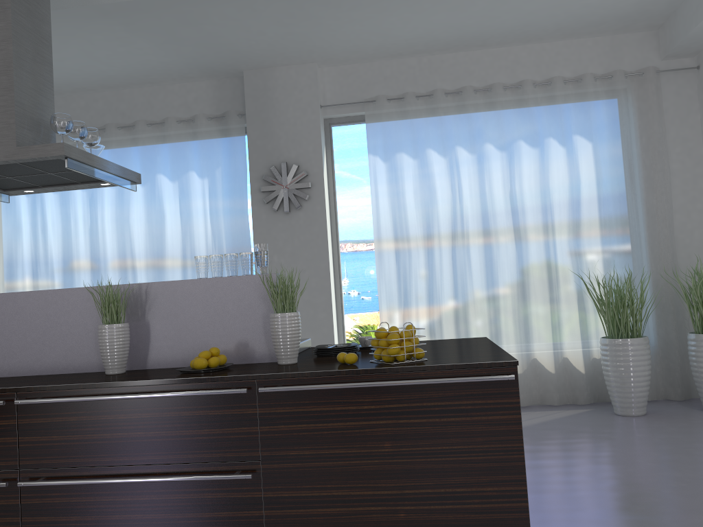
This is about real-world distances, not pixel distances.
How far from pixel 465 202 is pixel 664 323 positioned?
2.15m

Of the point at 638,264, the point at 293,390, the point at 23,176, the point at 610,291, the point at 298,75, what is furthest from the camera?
the point at 298,75

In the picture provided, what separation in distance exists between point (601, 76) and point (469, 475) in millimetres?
4706

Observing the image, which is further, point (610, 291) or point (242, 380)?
point (610, 291)

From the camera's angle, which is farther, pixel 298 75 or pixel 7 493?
pixel 298 75

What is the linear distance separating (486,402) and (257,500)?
3.42 ft

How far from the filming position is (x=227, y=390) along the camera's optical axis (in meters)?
2.55

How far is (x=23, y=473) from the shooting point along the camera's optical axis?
2691 millimetres

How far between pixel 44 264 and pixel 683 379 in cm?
640

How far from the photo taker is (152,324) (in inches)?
124

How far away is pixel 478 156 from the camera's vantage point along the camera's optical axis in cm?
589

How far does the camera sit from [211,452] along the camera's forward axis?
102 inches

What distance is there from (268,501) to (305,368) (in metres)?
0.57

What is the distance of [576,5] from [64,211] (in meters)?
5.33

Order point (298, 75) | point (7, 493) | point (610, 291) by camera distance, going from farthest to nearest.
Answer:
point (298, 75) > point (610, 291) > point (7, 493)

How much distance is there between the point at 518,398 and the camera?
2.46 m

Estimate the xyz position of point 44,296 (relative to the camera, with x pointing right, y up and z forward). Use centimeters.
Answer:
(-162, -18, 322)

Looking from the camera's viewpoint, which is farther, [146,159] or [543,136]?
[146,159]

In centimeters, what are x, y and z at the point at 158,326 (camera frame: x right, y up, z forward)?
(-99, -33, 314)

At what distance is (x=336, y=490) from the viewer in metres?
2.53

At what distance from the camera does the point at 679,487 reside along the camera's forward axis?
3.31 metres

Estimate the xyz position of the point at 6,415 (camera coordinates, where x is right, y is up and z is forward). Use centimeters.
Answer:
(-154, -68, 271)

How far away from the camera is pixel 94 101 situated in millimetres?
6488
